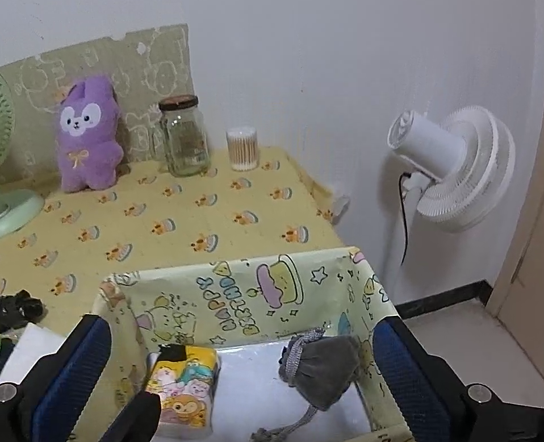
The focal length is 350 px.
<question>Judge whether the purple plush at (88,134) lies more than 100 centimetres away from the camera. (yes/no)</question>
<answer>no</answer>
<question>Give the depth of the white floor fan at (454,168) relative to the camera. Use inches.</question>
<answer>25.9 inches</answer>
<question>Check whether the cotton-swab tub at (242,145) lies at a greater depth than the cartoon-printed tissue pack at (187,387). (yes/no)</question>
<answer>yes</answer>
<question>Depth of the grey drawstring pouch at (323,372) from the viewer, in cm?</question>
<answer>23.0 centimetres</answer>
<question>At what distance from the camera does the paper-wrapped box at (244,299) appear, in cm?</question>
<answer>26.4 centimetres</answer>
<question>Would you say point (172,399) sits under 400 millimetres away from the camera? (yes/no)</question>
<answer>yes</answer>
